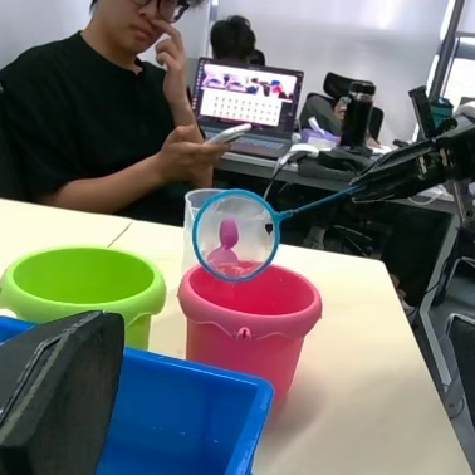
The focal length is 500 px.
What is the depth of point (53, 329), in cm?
7.8
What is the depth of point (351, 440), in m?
0.40
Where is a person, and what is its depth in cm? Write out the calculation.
Location: (112, 113)
Edge pixels: (9, 134), (189, 101)
Size in the image = √((189 - 9)² + (134 - 101)²) = 183 px
Physical size ≈ 37.7 cm
Depth = focal length · physical size / size in the image = 500 · 37.7 / 183 = 103.0 cm
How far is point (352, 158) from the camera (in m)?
1.31
